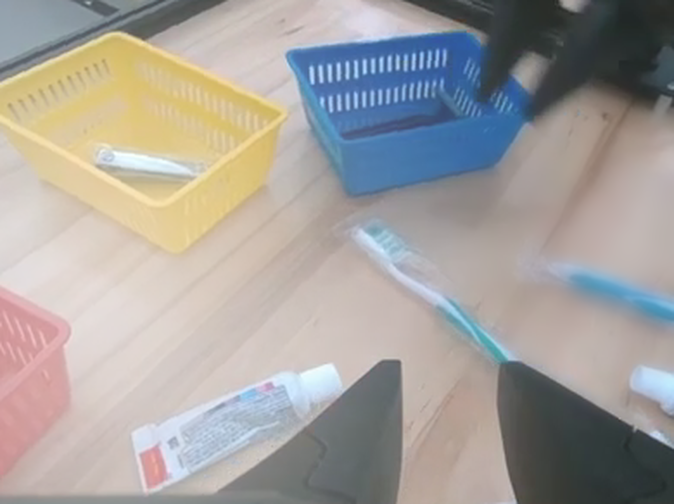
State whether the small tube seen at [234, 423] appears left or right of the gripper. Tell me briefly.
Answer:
Looks like left.
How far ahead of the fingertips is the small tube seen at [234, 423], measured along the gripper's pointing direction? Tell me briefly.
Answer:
Roughly 0.135 m ahead of the tips.
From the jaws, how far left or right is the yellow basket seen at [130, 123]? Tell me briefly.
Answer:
For the yellow basket seen at [130, 123]: 0.212 m left.
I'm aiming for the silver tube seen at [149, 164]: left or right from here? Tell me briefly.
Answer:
Left, no doubt.
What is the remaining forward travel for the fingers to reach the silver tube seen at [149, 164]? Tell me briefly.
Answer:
0.280 m forward.
